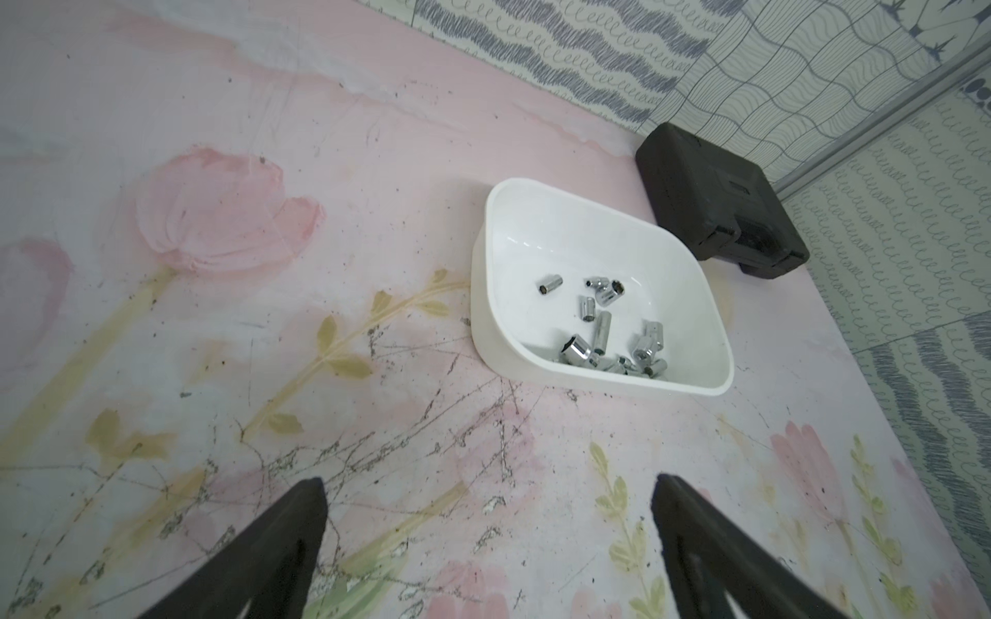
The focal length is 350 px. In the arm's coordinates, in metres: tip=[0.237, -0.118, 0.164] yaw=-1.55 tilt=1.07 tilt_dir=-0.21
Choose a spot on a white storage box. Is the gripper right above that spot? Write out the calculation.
White storage box: pixel (548, 230)
Spot straight below the gripper: (392, 516)
Offset right in the picture ≈ 0.118 m
Offset up in the picture ≈ 0.238 m
Picture right, in the arm's axes = (cos(yaw), sin(yaw)) = (cos(-1.55), sin(-1.55)) = (0.021, -1.000)
Picture up, in the arm's axes = (-sin(yaw), cos(yaw)) = (1.000, 0.021)
Move = offset right × picture right + offset up × picture up = 0.118 × (0.021, -1.000) + 0.238 × (1.000, 0.021) = (0.240, -0.113) m
Goal = tip + move = (0.237, -0.118) + (0.240, -0.113) = (0.477, -0.231) m
Length of the move = √(0.240² + (-0.113)²) = 0.265 m
Lined up (within 0.02 m)? 0.265 ≥ 0.02, so no
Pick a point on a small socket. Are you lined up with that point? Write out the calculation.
Small socket: pixel (552, 280)
Spot straight below the gripper: (392, 516)
Offset right in the picture ≈ 0.134 m
Offset up in the picture ≈ 0.200 m
Picture right, in the arm's axes = (cos(yaw), sin(yaw)) = (cos(-1.55), sin(-1.55)) = (0.021, -1.000)
Picture up, in the arm's axes = (-sin(yaw), cos(yaw)) = (1.000, 0.021)
Move = offset right × picture right + offset up × picture up = 0.134 × (0.021, -1.000) + 0.200 × (1.000, 0.021) = (0.203, -0.130) m
Goal = tip + move = (0.237, -0.118) + (0.203, -0.130) = (0.440, -0.248) m
Length of the move = √(0.203² + (-0.130)²) = 0.241 m
Lined up (within 0.02 m)? 0.241 ≥ 0.02, so no
